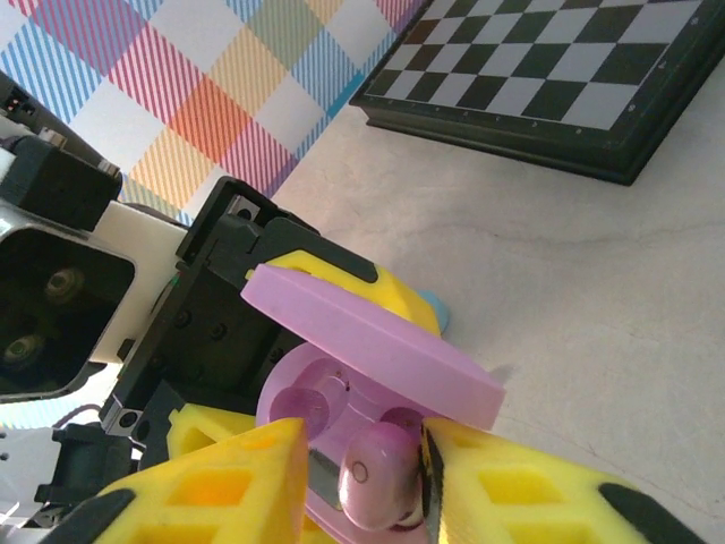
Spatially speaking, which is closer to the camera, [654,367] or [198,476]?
[198,476]

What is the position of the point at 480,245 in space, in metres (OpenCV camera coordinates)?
(0.110, -0.025, 0.396)

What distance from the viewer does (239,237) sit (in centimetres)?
13.9

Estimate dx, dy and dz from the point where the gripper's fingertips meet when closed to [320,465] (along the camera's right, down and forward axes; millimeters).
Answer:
(-10, 11, 13)

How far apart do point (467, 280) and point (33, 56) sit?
543 millimetres

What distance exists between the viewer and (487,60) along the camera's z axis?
1.455ft

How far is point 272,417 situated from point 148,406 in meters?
0.046

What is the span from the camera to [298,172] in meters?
0.654

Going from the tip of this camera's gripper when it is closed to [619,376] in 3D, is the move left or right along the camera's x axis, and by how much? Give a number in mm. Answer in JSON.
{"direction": "right", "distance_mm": 166}

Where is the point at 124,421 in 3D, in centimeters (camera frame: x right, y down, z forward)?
(-7.9, 5.0, 14.9)

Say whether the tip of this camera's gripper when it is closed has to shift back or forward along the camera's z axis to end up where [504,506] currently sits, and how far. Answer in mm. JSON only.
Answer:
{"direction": "back", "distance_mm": 34}

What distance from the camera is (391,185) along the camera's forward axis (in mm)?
511

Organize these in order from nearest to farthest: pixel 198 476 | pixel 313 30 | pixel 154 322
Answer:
1. pixel 198 476
2. pixel 154 322
3. pixel 313 30

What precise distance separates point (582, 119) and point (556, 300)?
14.2cm

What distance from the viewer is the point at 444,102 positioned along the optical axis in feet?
1.491

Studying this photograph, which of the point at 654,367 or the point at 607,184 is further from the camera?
the point at 607,184

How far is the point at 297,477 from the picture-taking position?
82mm

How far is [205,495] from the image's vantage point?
7.2cm

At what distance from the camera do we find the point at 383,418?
10.2 centimetres

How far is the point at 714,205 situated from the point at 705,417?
0.465 feet

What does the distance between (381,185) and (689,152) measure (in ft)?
0.963

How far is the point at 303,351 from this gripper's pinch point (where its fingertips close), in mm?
33

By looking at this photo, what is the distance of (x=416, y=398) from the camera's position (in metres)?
0.073

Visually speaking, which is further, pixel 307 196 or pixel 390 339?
pixel 307 196

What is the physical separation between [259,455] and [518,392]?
28.1 centimetres

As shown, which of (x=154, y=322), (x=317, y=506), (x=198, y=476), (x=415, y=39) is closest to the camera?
(x=198, y=476)

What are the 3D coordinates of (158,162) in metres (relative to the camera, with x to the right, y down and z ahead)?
(-0.278, -0.155, 0.619)
